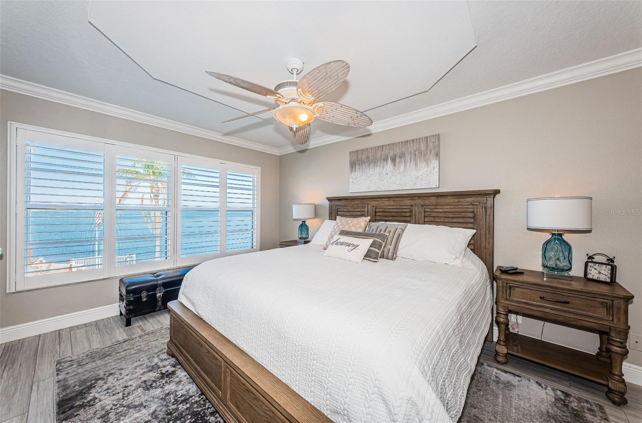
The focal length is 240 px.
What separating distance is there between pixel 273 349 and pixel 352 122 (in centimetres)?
182

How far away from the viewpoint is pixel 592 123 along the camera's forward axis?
2.06 meters

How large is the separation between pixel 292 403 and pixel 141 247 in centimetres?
307

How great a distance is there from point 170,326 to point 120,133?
97.7 inches

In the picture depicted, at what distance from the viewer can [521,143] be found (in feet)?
7.80

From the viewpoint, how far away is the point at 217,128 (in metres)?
3.69

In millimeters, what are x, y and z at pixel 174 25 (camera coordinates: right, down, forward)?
(-973, -1239, 1621)

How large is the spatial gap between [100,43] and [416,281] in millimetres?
2889

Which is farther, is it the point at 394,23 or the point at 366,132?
the point at 366,132

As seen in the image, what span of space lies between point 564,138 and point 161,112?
14.3 feet

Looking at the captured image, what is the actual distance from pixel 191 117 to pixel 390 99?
2.57 m

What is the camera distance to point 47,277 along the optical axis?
2572mm

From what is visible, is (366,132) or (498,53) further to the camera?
(366,132)

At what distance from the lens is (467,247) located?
2.61 meters

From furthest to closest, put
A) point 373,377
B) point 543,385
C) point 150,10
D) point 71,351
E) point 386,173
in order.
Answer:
point 386,173
point 71,351
point 543,385
point 150,10
point 373,377

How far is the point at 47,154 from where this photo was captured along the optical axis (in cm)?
255

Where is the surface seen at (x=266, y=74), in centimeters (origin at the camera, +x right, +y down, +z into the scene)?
(-48, -122, 217)

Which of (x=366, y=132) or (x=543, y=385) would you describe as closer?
(x=543, y=385)

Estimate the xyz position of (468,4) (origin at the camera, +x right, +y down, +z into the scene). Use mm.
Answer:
(888, -1243, 1465)

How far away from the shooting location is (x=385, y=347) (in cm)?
92

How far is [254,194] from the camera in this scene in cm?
448

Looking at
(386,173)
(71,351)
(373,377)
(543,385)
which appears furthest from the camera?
(386,173)

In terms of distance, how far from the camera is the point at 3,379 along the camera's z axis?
184 cm
